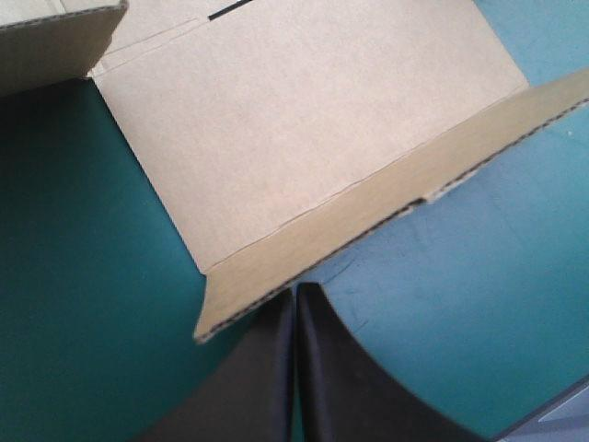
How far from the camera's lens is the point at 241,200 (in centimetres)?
19.6

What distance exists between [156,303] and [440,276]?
122mm

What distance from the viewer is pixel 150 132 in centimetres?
19.8

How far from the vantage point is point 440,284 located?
0.20 metres

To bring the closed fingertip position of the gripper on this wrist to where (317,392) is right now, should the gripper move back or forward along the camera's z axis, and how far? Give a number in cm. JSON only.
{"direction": "back", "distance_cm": 4.9}

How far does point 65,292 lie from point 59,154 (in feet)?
0.19

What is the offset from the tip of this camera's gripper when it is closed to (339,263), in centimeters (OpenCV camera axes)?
(2.0, -0.3, 7.8)

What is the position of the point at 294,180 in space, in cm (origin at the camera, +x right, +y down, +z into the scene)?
(0.2, -0.8, 20.0)

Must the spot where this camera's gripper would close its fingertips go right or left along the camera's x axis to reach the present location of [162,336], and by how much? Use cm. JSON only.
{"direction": "left", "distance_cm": 5.3}

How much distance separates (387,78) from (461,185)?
6.0cm

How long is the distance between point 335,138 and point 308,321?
0.405ft

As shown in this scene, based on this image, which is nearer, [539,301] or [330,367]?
[330,367]

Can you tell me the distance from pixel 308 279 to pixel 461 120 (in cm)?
10.2

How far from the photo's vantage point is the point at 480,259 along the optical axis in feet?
0.67

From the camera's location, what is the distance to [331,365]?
0.258 ft

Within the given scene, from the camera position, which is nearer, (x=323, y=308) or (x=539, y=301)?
(x=323, y=308)

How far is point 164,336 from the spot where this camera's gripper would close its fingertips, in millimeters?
86

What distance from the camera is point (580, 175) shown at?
0.707 feet

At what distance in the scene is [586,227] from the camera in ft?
0.69

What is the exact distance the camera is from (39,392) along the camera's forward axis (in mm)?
176

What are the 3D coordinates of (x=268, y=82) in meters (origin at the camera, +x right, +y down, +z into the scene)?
(-0.010, -0.052, 0.206)

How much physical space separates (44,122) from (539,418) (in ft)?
0.80

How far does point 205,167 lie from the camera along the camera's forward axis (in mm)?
197

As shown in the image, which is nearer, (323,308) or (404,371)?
(323,308)

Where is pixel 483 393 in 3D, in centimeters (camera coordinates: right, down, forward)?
(8.2, 8.3, 19.4)
